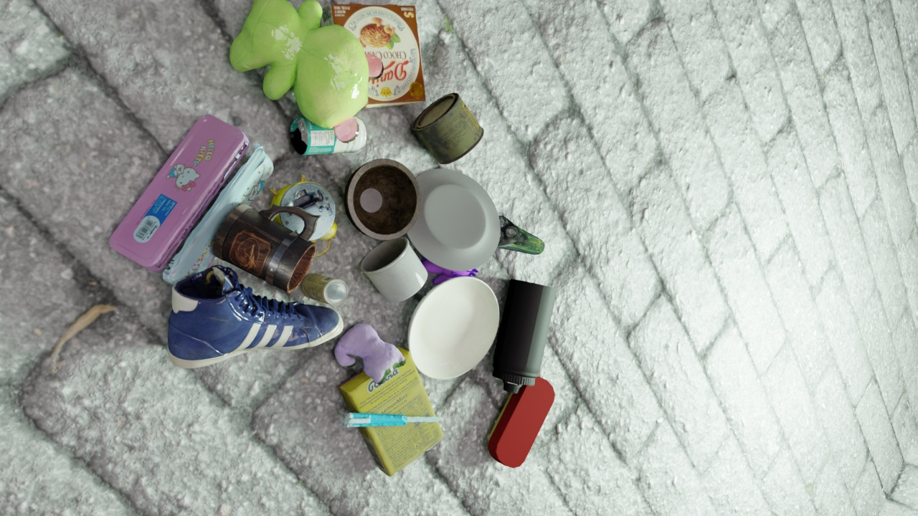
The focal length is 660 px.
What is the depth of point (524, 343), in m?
1.137
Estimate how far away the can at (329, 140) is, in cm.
94.6
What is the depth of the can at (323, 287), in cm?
94.8
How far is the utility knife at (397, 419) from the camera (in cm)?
102.2
